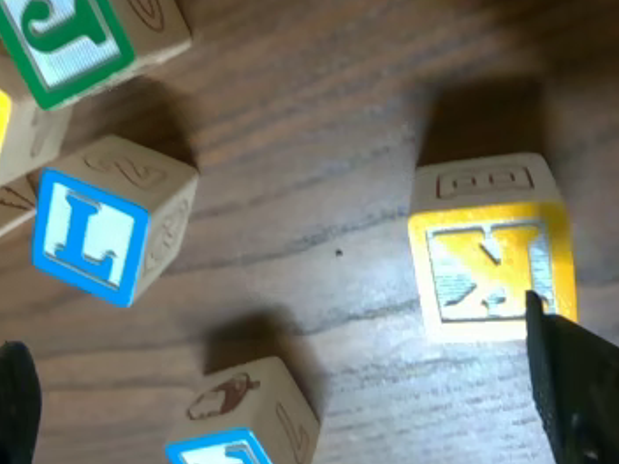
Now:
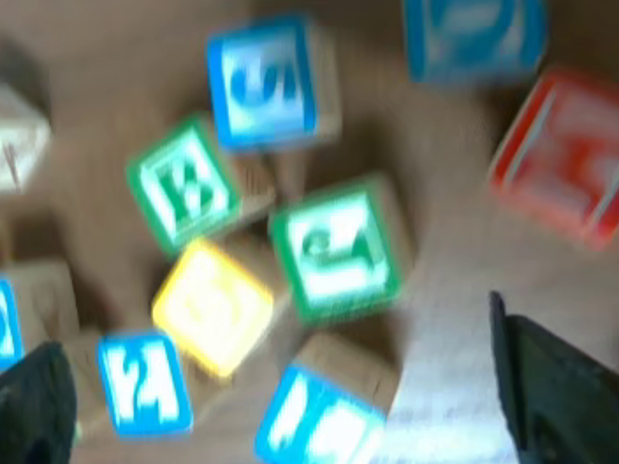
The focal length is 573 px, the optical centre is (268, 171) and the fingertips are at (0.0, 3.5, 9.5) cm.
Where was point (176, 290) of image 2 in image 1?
out of view
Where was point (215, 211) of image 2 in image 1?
out of view
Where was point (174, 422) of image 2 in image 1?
out of view
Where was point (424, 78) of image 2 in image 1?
out of view
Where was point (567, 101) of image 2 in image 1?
out of view
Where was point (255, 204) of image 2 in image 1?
out of view
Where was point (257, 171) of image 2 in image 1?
out of view
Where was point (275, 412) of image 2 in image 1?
[43, 221]
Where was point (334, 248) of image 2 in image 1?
[57, 18]
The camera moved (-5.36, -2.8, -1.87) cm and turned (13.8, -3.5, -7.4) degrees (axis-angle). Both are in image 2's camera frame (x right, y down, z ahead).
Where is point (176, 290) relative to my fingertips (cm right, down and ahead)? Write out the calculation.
Same point in image 1: out of view, so can't triangulate
Depth by eye ≈ 17.0 cm
Right of the camera = (x − centre x) × depth ÷ focal length = (176 − 268) × 17.0 ÷ 573 = -2.7 cm
Down from the camera = (y − centre y) × depth ÷ focal length = (290 − 171) × 17.0 ÷ 573 = 3.5 cm
Offset = (right, down, depth) − fingertips = (-2.7, 3.5, 17.0) − (0.0, 3.5, 9.5) = (-2.7, 0.0, 7.5) cm
Between the fingers? no
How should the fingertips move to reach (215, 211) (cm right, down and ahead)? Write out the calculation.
Same point in image 1: out of view, so can't triangulate
Depth by eye ≈ 16.4 cm
Right of the camera = (x − centre x) × depth ÷ focal length = (215 − 268) × 16.4 ÷ 573 = -1.5 cm
Down from the camera = (y − centre y) × depth ÷ focal length = (211 − 171) × 16.4 ÷ 573 = 1.1 cm
Offset = (right, down, depth) − fingertips = (-1.5, 1.1, 16.4) − (0.0, 3.5, 9.5) = (-1.5, -2.4, 6.9) cm
Between the fingers? no
